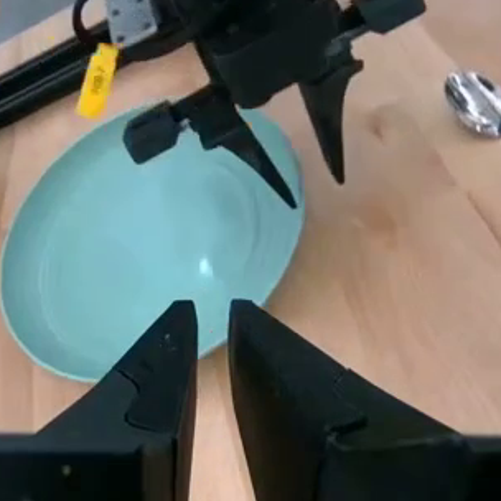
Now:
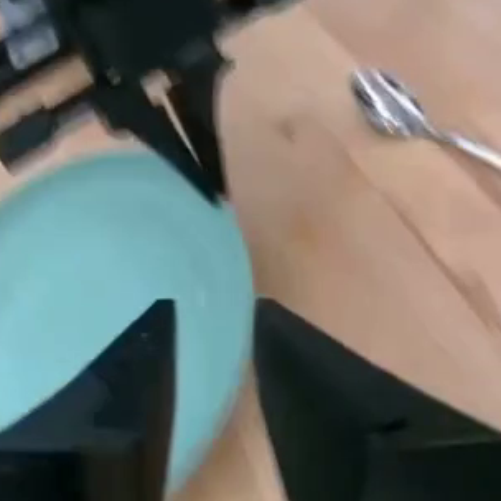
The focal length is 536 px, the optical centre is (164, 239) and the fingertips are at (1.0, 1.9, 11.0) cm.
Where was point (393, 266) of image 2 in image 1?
[469, 262]
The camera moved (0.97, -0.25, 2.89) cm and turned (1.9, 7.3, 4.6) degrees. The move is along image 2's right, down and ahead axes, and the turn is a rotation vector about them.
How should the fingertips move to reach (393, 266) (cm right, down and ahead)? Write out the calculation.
Same point in image 1: (469, 262)
Lens distortion: small
With the camera's turn undone = (469, 262) rotated by (-1.9, -7.3, -4.6) degrees = (386, 257)
Parallax in y = 257 - 266 = -9 px, too small to triangulate
Depth by eye ≈ 30.5 cm
Right of the camera = (x - centre x) · depth / focal length = (393 - 164) · 30.5 / 536 = 13.0 cm
Down from the camera = (y - centre y) · depth / focal length = (266 - 239) · 30.5 / 536 = 1.5 cm
Offset = (right, down, depth) - fingertips = (13.0, 1.5, 30.5) - (1.0, 1.9, 11.0) = (12.0, -0.4, 19.5) cm
Between the fingers? no
